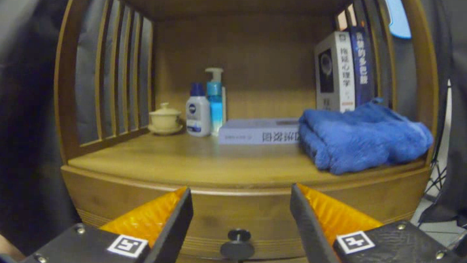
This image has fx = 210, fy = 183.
How far away does the point at [181, 0] sit from the point where this was shot? (Unit: inches) Answer in a sentence.

The camera sees the point at [181, 0] at a depth of 15.8 inches.

which one is more distant the point at [166, 244] or the point at [113, 203]
Answer in a sentence.

Measured from the camera, the farther of the point at [166, 244] and the point at [113, 203] is the point at [113, 203].

Farther one, the closed drawer at [238, 222] or the point at [385, 84]? Answer in a sentence.

Comparing the closed drawer at [238, 222] with the point at [385, 84], the object at greater depth is the point at [385, 84].

Please tell me the depth of the point at [329, 13] as seen from the camera. (Unit: inches) Answer in a sentence.

Measured from the camera, the point at [329, 13] is 17.8 inches away.

quick q: the point at [205, 35] under 9 inches from the cam? Yes or no?

no

Check whether the distance from the camera to the point at [354, 67] exceeds 6 inches. Yes or no?

yes

